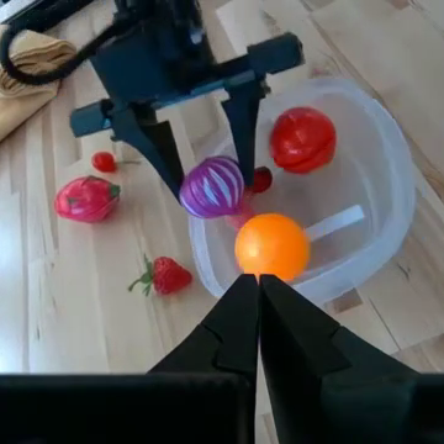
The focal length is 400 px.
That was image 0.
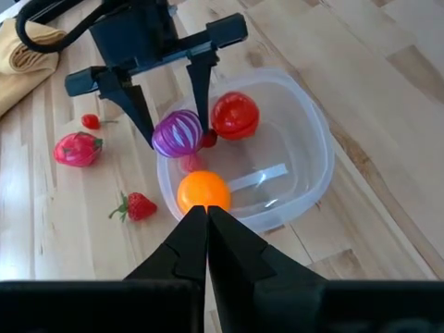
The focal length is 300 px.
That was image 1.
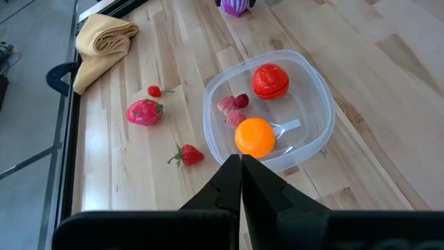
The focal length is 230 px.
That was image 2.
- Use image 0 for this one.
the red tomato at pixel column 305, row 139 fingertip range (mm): 215
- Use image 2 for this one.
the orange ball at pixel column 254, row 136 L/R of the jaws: right
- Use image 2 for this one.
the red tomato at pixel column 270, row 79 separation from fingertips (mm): 222
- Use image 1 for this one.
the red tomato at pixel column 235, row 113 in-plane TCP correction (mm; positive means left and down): -41, -5
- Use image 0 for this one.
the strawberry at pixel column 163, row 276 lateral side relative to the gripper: left
